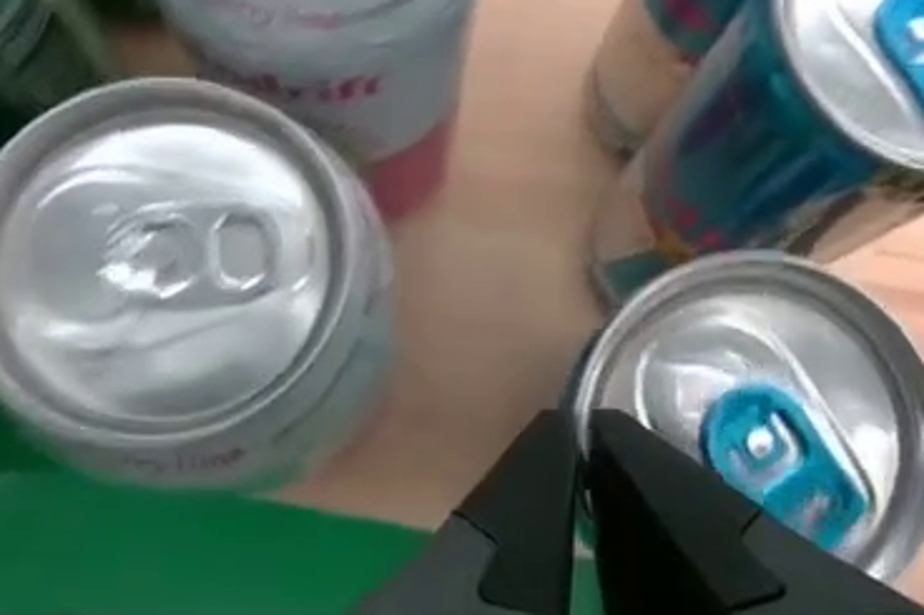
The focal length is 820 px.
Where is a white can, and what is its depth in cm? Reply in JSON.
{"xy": [174, 264], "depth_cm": 11.5}
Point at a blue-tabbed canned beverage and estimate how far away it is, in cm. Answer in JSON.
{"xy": [882, 79], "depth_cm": 12.9}
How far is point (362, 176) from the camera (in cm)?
19.5
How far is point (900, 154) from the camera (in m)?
0.12
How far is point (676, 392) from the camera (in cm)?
12.0
